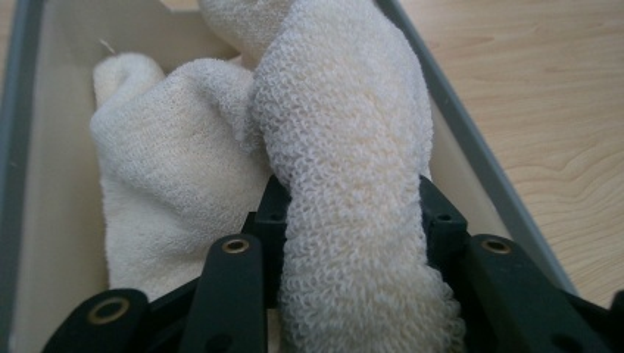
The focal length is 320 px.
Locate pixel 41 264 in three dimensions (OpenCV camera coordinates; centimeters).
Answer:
(-9.8, 3.1, 11.4)

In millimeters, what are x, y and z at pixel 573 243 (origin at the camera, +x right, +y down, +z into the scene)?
(197, 50, 239)

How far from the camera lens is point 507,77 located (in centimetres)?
31.8

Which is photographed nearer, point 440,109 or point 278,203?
point 278,203

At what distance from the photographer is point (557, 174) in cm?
26.9

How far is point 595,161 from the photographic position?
0.283m

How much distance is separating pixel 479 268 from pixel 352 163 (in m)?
0.036

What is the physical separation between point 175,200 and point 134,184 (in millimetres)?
20

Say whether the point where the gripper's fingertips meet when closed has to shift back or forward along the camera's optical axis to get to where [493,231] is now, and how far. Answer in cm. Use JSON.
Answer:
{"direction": "forward", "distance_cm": 3.1}

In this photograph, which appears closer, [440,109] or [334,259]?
[334,259]

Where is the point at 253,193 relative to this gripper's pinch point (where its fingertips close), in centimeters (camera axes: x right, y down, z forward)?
(-3.2, -0.1, 0.7)

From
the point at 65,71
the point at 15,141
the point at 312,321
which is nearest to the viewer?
the point at 312,321

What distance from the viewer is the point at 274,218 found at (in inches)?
3.12

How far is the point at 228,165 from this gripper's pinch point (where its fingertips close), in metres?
0.044

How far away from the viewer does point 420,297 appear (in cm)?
6.6

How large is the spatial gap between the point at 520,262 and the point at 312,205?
0.151 feet

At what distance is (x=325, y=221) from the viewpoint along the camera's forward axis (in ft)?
0.236

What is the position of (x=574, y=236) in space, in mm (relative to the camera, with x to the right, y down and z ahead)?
(201, 45, 242)

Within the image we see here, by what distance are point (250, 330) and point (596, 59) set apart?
47.6 cm

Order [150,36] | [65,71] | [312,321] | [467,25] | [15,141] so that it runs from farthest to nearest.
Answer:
1. [467,25]
2. [150,36]
3. [65,71]
4. [15,141]
5. [312,321]

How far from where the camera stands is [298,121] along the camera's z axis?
0.082 m

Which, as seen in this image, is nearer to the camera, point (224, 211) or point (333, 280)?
point (333, 280)

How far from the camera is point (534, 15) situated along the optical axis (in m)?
0.380

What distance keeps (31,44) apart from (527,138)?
348mm

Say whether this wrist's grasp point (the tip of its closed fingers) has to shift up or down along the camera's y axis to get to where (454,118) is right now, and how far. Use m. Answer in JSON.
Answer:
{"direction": "up", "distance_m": 0.037}

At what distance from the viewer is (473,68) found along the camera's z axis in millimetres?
316

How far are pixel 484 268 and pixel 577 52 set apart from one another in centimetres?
42.4
